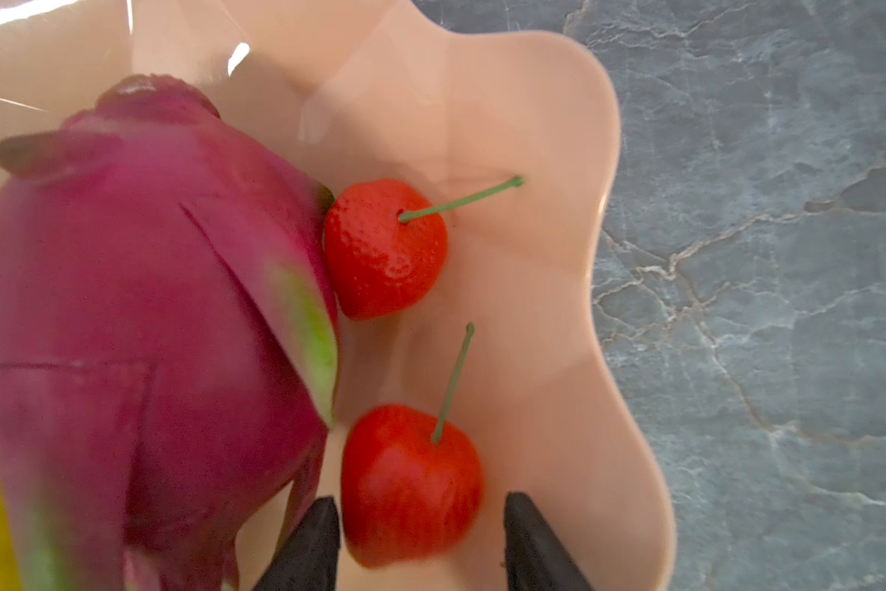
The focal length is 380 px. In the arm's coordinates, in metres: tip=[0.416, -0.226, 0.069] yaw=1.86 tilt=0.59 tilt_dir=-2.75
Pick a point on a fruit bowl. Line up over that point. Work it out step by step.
Fruit bowl: at (539, 120)
Spot straight below the gripper: (407, 523)
Gap right in the image ≈ 0.034 m
Gap up in the image ≈ 0.092 m
Image right, in the arm's axes = (cos(yaw), sin(yaw)) = (cos(1.86), sin(1.86)) = (-0.285, 0.958)
Image up, in the arm's axes = (-sin(yaw), cos(yaw)) = (-0.958, -0.285)
Move = gap right × image right + gap up × image up = 0.034 × (-0.285, 0.958) + 0.092 × (-0.958, -0.285) = (-0.098, 0.006) m
Goal = tip + move = (0.416, -0.226) + (-0.098, 0.006) = (0.318, -0.220) m
Length of the move = √((-0.098)² + 0.006²) = 0.098 m
Lined up before the move (within 0.02 m)? 0.098 ≥ 0.02, so no
